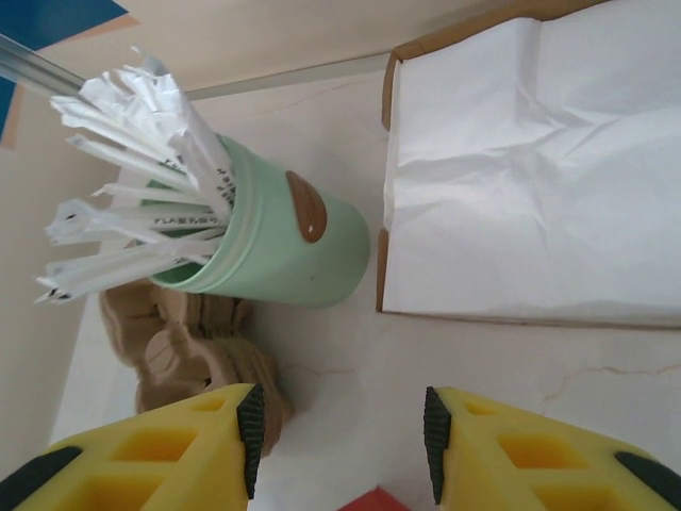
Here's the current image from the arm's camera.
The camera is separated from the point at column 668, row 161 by 226mm.
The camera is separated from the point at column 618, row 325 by 228mm.
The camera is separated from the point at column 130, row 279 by 258mm.
